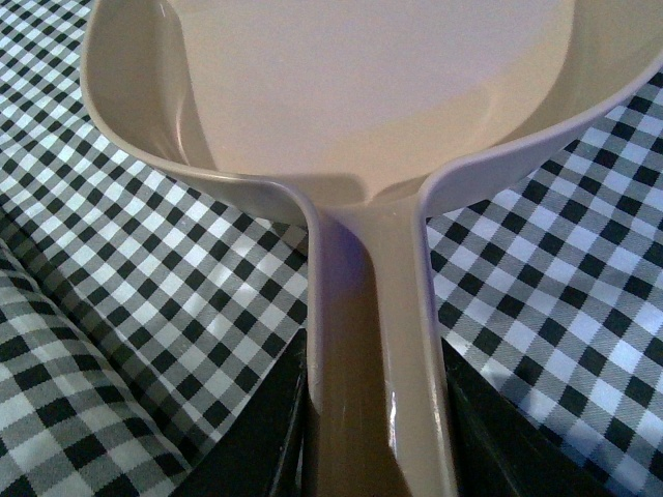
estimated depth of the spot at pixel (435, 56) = 178 mm
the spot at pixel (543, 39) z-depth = 169 mm
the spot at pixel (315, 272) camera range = 93 mm
